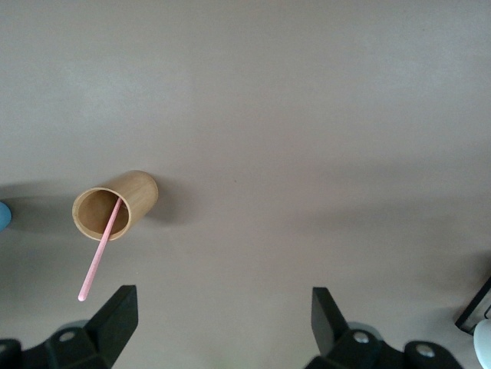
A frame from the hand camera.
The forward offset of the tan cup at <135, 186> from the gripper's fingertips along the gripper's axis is 12.0 inches.
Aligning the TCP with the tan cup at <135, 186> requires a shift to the left.
